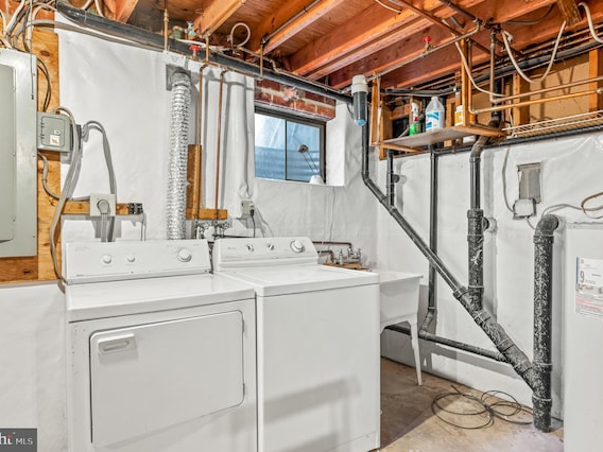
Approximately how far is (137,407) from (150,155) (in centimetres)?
141

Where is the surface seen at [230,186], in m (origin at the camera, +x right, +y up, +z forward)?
(-0.47, 0.27, 2.51)

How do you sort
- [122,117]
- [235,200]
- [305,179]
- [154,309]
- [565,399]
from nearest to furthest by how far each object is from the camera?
[154,309] < [565,399] < [122,117] < [235,200] < [305,179]

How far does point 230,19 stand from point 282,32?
39 cm

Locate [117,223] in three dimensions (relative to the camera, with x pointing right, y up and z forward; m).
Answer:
(-1.04, 0.01, 2.12)

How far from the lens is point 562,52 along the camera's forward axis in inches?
86.8

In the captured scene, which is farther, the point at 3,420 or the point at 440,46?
the point at 440,46

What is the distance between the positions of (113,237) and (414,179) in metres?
2.27

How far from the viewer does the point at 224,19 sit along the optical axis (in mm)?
2087

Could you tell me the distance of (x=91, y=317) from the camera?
1.30 meters

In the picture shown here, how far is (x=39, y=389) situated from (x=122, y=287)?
0.76 meters

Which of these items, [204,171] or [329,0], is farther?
[204,171]

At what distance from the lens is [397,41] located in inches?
101

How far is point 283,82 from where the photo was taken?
2716 mm

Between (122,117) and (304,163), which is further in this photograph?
(304,163)

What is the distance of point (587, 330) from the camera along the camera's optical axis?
1.66m

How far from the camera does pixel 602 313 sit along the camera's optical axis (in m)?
1.59

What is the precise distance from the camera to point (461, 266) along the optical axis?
278cm

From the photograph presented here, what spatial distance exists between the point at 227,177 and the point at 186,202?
0.36 m

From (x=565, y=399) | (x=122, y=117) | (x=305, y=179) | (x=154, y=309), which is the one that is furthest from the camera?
(x=305, y=179)

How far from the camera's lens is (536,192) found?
2.37 m

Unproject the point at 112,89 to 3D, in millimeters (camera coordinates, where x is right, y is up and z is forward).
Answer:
(-1059, 763, 2096)

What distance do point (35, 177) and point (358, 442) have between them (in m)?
2.10
